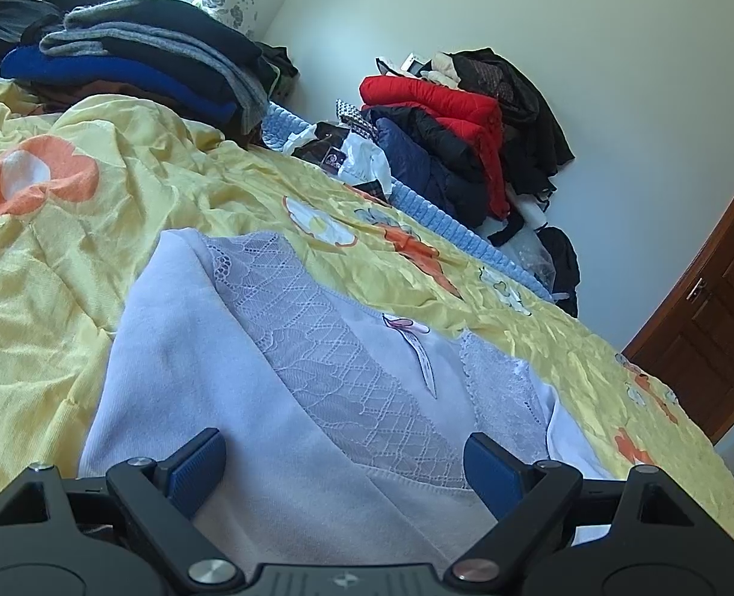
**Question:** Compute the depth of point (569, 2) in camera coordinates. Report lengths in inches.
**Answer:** 68.8 in

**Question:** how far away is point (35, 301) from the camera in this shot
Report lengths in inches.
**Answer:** 5.3 in

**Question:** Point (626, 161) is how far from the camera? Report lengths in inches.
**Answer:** 73.7 in

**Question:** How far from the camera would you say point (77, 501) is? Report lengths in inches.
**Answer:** 2.9 in

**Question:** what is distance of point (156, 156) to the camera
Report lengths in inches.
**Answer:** 10.8 in

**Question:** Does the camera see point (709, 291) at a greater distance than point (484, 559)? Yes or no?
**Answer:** yes

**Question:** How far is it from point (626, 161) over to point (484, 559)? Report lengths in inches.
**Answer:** 91.2 in

